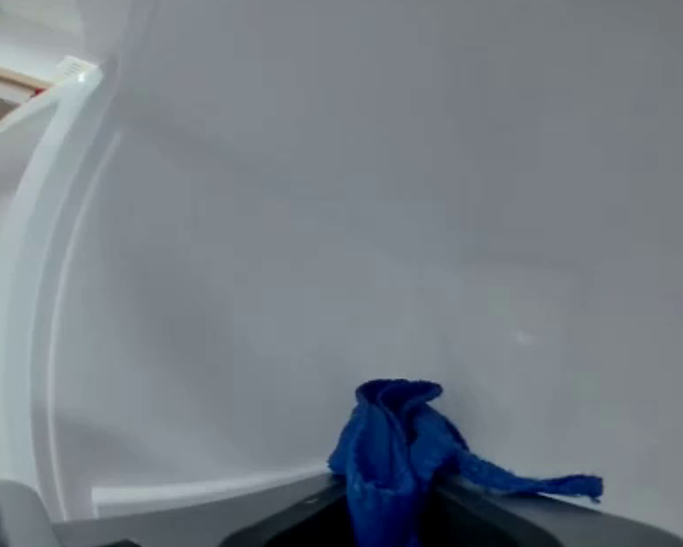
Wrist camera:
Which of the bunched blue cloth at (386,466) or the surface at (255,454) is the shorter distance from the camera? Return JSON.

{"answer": "bunched blue cloth at (386,466)"}

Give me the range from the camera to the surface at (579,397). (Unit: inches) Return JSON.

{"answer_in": 3}

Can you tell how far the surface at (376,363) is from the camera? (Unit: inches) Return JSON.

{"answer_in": 6}

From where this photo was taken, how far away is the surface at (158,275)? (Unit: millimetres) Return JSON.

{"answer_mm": 102}

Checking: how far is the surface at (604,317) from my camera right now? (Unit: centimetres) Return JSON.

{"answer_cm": 7}

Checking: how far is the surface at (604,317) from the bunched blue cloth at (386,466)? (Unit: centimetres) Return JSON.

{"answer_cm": 11}

